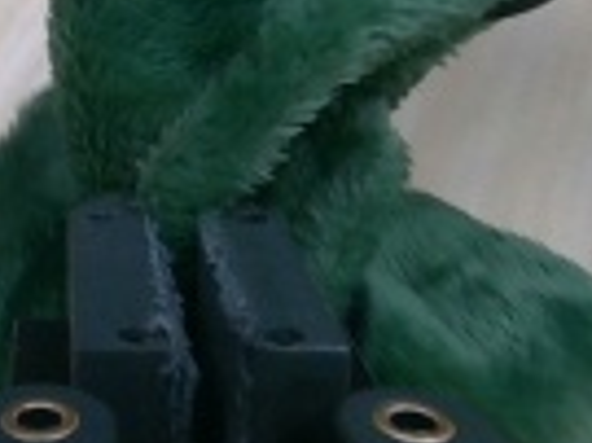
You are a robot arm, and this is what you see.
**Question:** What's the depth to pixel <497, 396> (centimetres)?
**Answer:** The camera is separated from pixel <497, 396> by 14.7 cm.

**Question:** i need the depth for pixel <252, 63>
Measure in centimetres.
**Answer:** The camera sees pixel <252, 63> at a depth of 9.5 cm.

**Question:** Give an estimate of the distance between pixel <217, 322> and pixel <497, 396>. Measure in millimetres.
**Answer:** The straight-line distance between pixel <217, 322> and pixel <497, 396> is 74 mm.

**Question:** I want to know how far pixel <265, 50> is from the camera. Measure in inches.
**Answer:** The depth of pixel <265, 50> is 3.7 in.

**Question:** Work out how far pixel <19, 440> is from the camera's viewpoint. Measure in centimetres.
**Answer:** The range from the camera to pixel <19, 440> is 6.6 cm.

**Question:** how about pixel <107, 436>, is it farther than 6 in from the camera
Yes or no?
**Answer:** no

